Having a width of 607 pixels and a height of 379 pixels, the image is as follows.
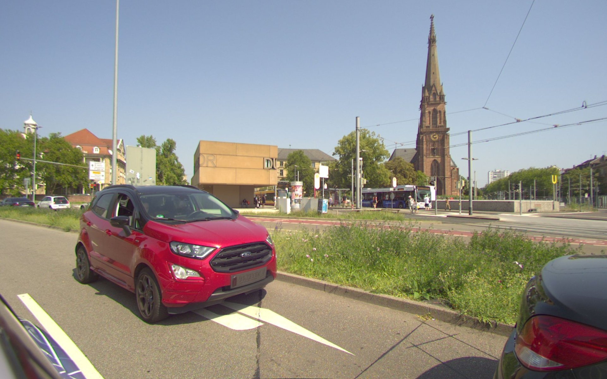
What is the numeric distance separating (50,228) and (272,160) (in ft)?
84.5

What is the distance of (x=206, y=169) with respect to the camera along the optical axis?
3534 centimetres

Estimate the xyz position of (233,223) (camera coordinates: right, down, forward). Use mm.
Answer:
(-878, 451, 4212)

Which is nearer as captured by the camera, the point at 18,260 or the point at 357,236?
the point at 357,236

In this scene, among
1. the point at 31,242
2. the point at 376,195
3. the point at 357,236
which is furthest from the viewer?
the point at 376,195

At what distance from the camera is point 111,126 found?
1371cm

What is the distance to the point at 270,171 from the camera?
1497 inches

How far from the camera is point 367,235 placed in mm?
6812

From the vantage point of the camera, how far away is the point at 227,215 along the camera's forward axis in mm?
5114

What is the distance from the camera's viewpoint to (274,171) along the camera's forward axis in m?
38.2

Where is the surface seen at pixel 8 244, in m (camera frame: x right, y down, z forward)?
(-9.23, 1.74, 10.03)

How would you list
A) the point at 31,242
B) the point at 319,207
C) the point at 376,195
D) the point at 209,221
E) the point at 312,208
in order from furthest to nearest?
the point at 376,195 → the point at 312,208 → the point at 319,207 → the point at 31,242 → the point at 209,221

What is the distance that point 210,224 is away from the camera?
4057mm

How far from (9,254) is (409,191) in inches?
1431

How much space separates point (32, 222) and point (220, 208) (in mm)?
17168

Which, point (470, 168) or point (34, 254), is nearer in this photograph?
point (34, 254)

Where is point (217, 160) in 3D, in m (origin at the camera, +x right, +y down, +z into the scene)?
(-9.29, -3.07, 35.77)

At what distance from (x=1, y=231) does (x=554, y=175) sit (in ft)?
168

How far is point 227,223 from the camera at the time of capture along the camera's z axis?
4.14 metres

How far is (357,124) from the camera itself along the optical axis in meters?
22.8

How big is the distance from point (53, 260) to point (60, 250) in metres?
1.61

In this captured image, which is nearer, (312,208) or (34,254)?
(34,254)

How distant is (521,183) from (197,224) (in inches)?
1494
